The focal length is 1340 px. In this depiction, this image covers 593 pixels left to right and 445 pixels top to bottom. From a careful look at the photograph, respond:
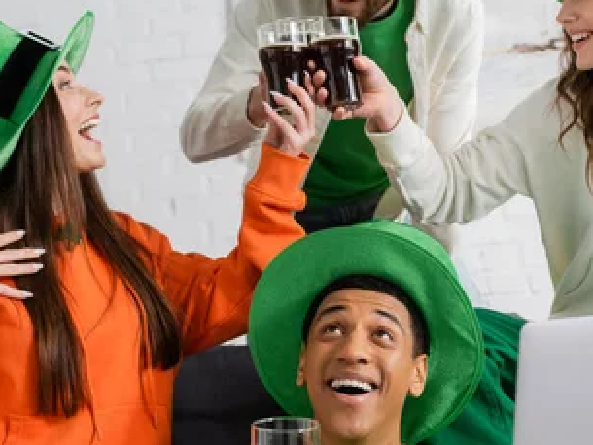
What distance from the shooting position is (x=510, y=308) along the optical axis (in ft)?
16.2

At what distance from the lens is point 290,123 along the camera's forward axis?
85.8 inches

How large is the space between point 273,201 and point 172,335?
0.92ft

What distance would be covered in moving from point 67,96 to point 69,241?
0.25m

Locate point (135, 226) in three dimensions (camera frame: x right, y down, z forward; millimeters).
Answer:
(-292, 7, 2448)

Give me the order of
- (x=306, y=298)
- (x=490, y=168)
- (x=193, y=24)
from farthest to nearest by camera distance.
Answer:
(x=193, y=24), (x=490, y=168), (x=306, y=298)

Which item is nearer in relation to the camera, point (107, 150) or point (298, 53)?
point (298, 53)

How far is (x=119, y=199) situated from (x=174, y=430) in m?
2.82

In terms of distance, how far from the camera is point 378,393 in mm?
1887

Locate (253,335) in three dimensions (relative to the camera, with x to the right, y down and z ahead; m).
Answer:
(-0.07, 0.18, 2.08)

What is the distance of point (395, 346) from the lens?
192 centimetres

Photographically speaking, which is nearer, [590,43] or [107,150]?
[590,43]

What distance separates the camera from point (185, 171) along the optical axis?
5.21 meters

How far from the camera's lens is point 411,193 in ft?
7.72

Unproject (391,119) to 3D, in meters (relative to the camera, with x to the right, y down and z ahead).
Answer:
(0.16, -0.17, 2.24)

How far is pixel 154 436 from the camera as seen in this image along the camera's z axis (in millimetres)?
2206

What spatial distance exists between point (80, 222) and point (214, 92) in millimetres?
525

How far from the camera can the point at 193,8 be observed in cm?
521

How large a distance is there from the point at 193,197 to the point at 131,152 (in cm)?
31

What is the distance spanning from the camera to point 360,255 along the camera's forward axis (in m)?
1.98

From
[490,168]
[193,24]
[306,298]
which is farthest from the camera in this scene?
[193,24]

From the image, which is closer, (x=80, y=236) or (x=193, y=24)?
(x=80, y=236)

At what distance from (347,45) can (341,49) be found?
1 centimetres
